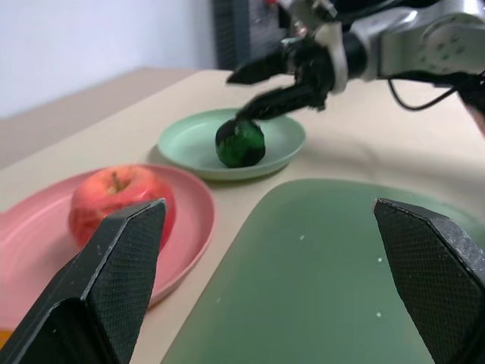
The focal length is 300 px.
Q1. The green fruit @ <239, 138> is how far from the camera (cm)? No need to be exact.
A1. ~33 cm

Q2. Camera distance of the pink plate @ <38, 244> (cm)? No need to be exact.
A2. ~26 cm

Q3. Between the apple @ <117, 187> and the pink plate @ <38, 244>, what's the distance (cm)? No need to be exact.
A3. ~10 cm

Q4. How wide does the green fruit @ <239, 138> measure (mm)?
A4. ~54 mm

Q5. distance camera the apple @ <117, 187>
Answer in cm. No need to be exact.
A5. ~22 cm

